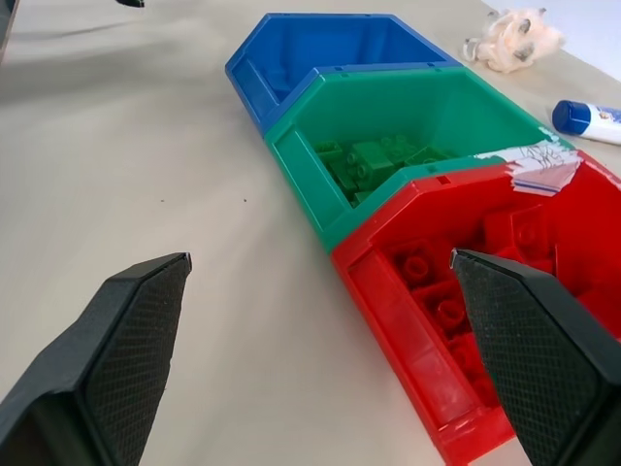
Q1. From this vantage point, how far off is the spot at column 399, row 342? Reply in plain English.
A1. The photo places the spot at column 399, row 342 at a depth of 194 millimeters.

Q2. how far away is the spot at column 389, row 155 from the spot at column 399, row 342
Reply in plain English.
A2. The vector from the spot at column 399, row 342 to the spot at column 389, row 155 has a length of 166 millimeters.

Q3. Which is the far one, the spot at column 560, row 258 or the spot at column 389, row 155? Reply in plain English.
A3. Seen from the camera, of the spot at column 560, row 258 and the spot at column 389, row 155 the further one is the spot at column 389, row 155.

Q4. How far is the spot at column 315, row 165 from the spot at column 560, row 258? Reply in plain English.
A4. The vector from the spot at column 315, row 165 to the spot at column 560, row 258 has a length of 171 millimeters.

Q5. How far away from the viewer does the spot at column 483, row 190 sit? Reply in plain English.
A5. The distance between the camera and the spot at column 483, row 190 comes out to 220 millimeters.

Q6. How far does the camera sit from the spot at column 315, row 165? Reply in plain English.
A6. From the viewpoint of this photo, the spot at column 315, row 165 is 257 millimeters away.

Q7. Find the depth of the spot at column 329, row 291. Reply in plain English.
A7. As far as I can tell, the spot at column 329, row 291 is 245 millimeters from the camera.

Q8. i need the depth for the spot at column 238, row 121
Reply in plain English.
A8. The range from the camera to the spot at column 238, row 121 is 356 millimeters.

